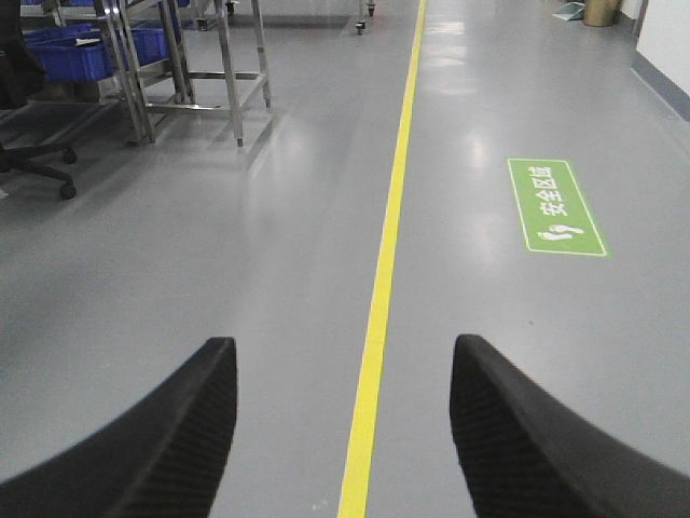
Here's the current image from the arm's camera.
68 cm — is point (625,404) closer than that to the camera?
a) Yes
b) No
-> b
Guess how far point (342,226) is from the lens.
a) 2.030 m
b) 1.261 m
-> a
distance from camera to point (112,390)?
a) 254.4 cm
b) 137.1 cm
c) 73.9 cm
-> b
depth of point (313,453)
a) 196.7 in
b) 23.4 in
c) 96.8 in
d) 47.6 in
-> d
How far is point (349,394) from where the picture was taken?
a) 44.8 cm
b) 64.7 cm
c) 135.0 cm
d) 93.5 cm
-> c
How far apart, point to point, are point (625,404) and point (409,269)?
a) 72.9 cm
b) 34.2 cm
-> a
